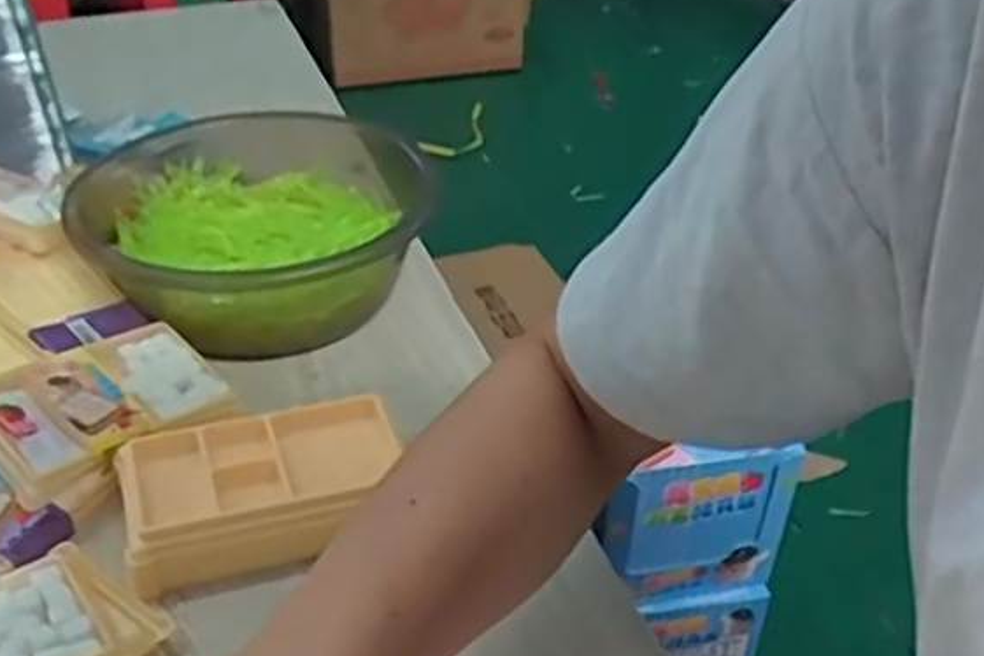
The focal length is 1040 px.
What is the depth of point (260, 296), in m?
0.611
